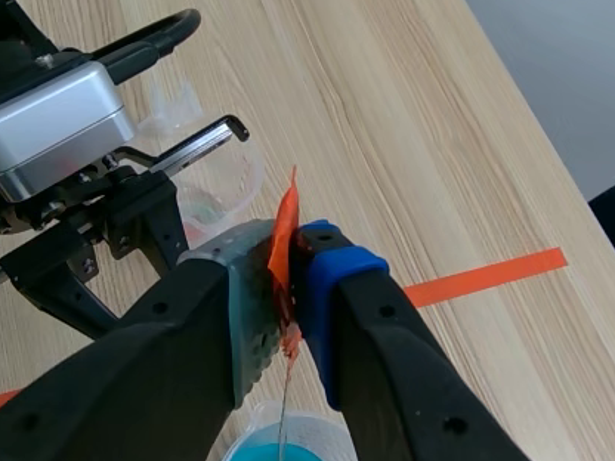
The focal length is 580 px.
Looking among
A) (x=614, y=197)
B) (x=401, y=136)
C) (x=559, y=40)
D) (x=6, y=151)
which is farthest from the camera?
(x=559, y=40)

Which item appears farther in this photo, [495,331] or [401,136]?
[401,136]

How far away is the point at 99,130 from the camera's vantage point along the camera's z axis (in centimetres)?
17.4

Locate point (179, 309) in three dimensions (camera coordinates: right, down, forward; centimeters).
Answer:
(-1.9, 1.2, 9.0)

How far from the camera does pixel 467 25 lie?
0.67 metres

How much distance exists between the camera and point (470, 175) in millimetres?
562

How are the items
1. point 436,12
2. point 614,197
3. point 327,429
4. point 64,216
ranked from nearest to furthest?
point 64,216 < point 327,429 < point 614,197 < point 436,12

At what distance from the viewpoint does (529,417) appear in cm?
45.5

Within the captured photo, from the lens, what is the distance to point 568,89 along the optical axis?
102.4cm

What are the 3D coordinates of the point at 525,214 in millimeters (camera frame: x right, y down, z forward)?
(213, -15, 553)

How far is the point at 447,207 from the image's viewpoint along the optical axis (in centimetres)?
53.6

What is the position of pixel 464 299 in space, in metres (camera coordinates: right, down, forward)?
(0.137, 0.060, 0.495)

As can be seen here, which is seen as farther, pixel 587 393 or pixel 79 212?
pixel 587 393

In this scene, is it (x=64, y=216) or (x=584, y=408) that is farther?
(x=584, y=408)

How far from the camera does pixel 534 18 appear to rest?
93.6 cm

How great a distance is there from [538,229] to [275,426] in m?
0.32

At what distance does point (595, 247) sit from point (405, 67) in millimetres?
269

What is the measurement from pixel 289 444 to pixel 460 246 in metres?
0.24

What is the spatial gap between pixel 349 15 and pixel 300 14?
56 millimetres

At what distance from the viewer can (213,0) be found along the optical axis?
1.949 ft

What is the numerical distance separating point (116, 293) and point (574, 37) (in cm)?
86.1

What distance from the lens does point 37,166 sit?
0.548 ft

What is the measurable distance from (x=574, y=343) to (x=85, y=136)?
461 millimetres
